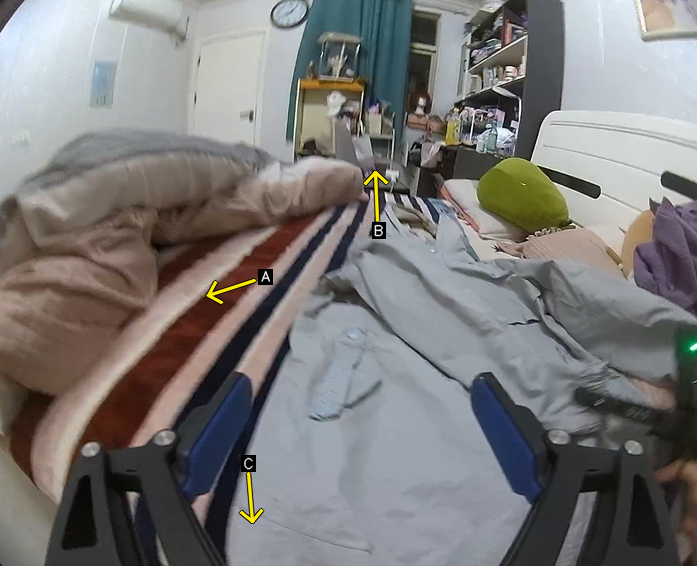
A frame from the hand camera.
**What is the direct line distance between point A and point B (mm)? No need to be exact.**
1769mm

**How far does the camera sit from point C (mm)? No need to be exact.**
156mm

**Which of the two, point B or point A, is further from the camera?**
point B

